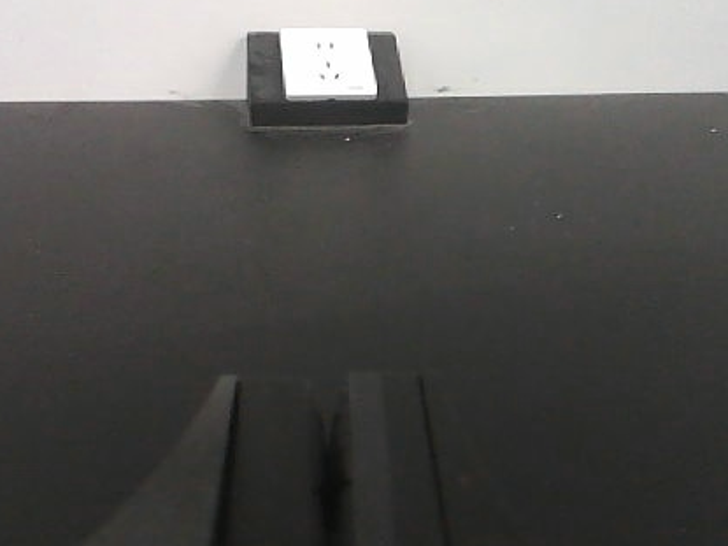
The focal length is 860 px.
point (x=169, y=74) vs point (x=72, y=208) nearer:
point (x=72, y=208)
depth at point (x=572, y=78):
0.909 m
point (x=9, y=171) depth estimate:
0.653 m
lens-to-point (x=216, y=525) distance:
0.088 m
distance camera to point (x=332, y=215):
0.612 m
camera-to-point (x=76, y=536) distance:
0.336 m
